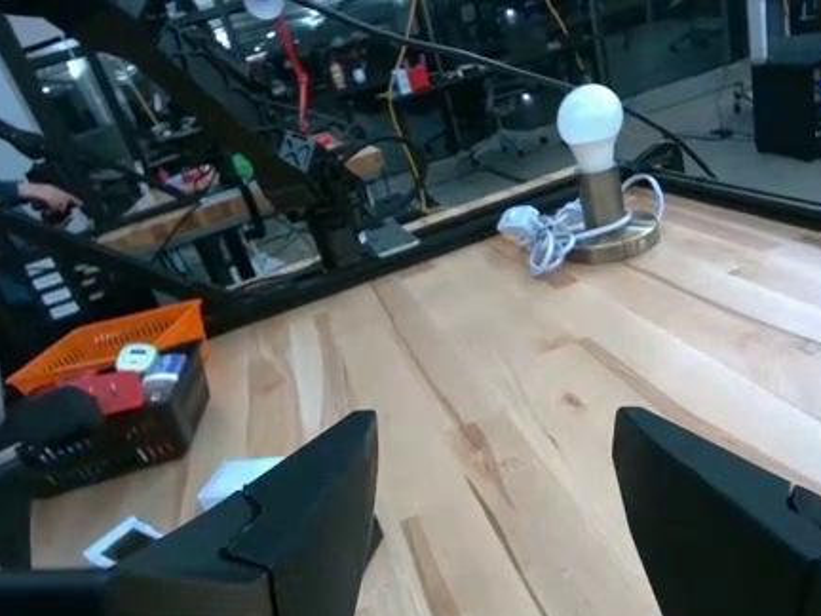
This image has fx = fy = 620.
[request] In this photo, would you say the white bulb at pixel x=591, y=107 is down or up from the orange tray at pixel x=170, y=333?
[reply] up
[request] Without touching the camera, which way should the orange tray at pixel x=170, y=333 be moved sideways so that it's centred horizontally in the frame?
[reply] right
[request] Hey, quick question: would the white bulb at pixel x=591, y=107 be too wide for the gripper if the fingers open to 1 inch? Reply YES or NO.
[reply] YES
[request] To reach the orange tray at pixel x=170, y=333, which way would the white bulb at pixel x=591, y=107 need to slide across the image, right or left?
[reply] left
